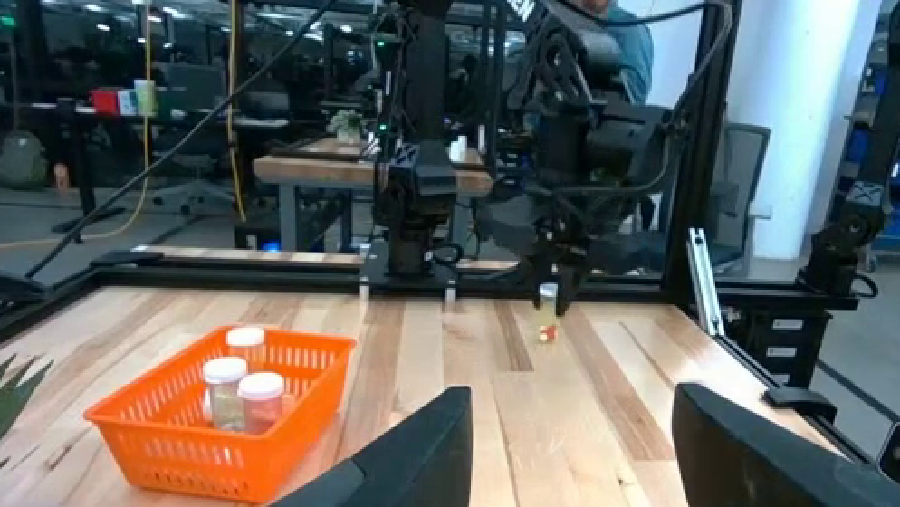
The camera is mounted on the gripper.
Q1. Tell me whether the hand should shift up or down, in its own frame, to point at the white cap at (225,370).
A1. down

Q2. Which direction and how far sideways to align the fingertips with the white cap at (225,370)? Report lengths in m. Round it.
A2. 0.20 m left

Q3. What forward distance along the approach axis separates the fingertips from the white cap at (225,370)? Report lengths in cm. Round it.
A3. 24 cm

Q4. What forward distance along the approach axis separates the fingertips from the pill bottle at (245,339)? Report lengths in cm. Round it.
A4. 29 cm

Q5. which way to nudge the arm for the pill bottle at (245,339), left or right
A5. left

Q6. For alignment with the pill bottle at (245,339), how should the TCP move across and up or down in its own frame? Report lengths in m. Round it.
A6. 0.21 m left, 0.11 m down

